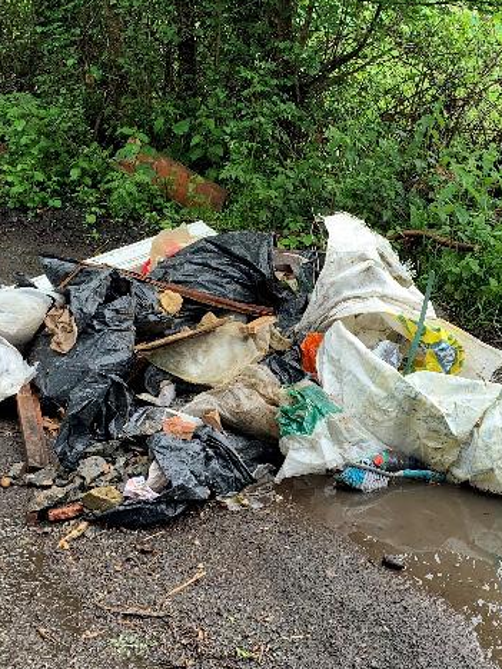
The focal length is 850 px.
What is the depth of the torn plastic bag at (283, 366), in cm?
449.6
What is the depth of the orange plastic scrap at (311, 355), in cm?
450.4
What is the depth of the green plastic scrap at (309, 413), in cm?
405.9
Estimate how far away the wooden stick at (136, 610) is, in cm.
308.7
